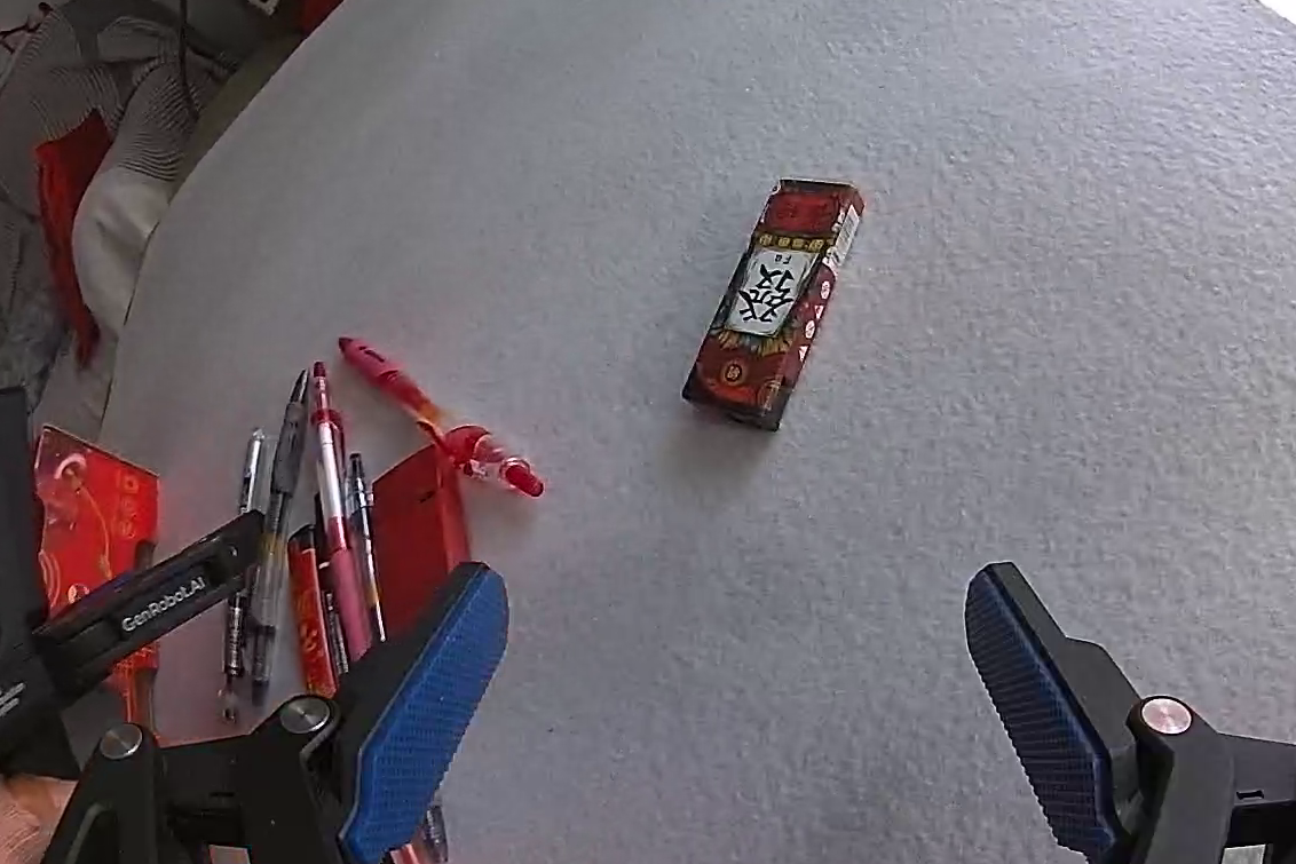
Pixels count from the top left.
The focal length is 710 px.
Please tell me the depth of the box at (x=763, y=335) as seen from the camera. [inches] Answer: 6.4 inches
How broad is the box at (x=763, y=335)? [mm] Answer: 24 millimetres
